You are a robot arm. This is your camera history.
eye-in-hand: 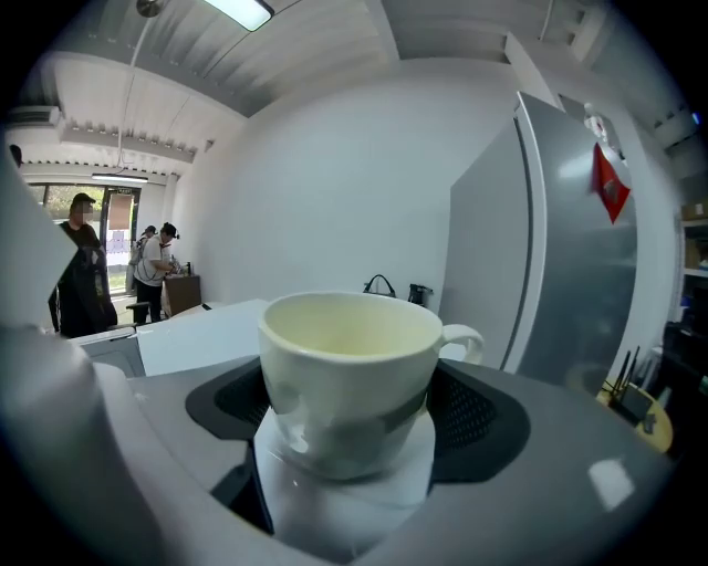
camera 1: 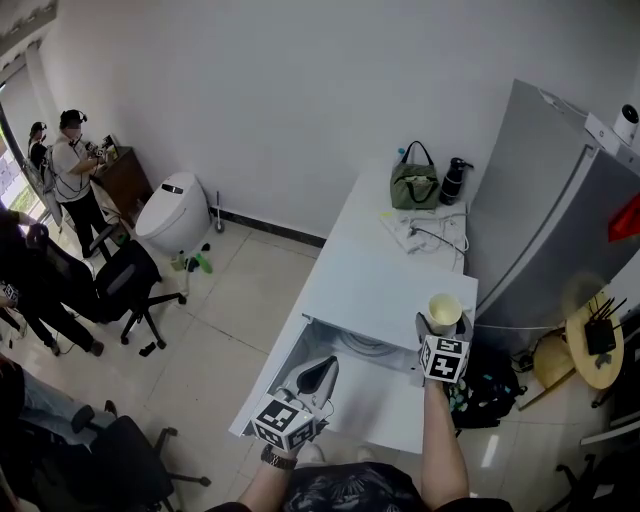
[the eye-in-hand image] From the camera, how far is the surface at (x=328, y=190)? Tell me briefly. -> Close to 3.3ft.
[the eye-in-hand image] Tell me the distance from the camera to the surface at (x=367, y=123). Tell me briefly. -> Depth: 2.8ft.
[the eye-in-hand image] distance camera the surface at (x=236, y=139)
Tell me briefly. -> Roughly 4.6ft from the viewpoint.
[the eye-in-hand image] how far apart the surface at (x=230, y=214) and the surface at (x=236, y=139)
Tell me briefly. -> Somewhere around 3.3ft.
